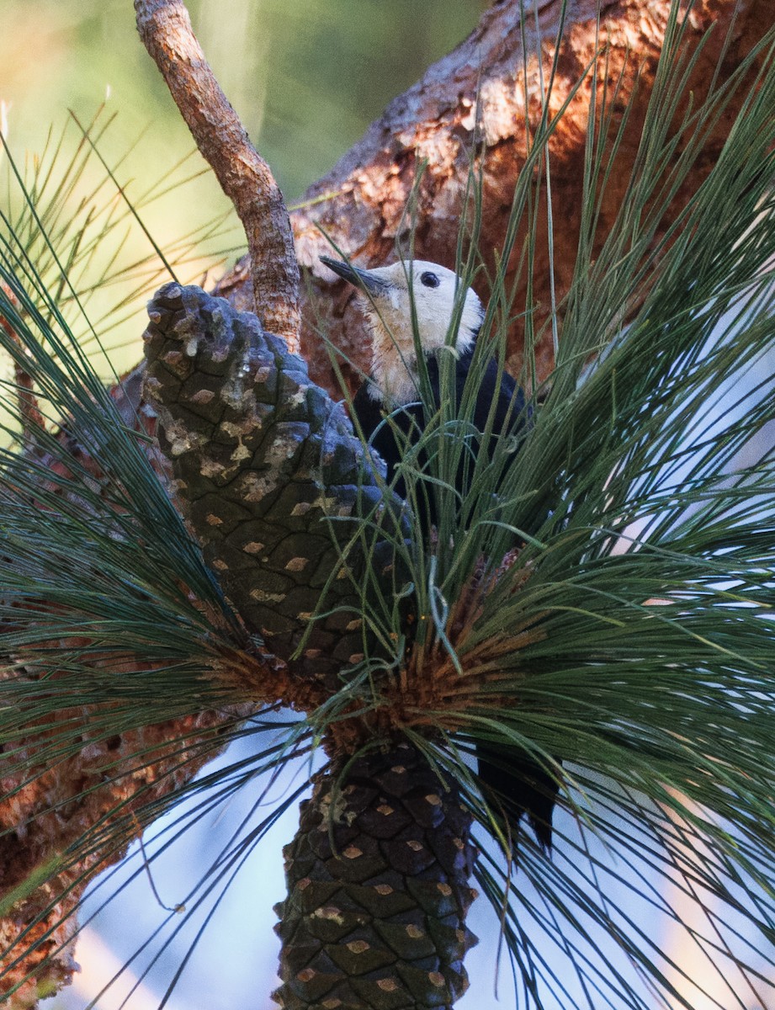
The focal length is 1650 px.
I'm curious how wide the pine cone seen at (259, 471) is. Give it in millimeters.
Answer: Probably around 61 millimeters.
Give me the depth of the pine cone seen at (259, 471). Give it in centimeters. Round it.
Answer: 55 centimeters, roughly.
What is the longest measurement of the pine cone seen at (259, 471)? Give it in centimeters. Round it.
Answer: Roughly 14 centimeters.
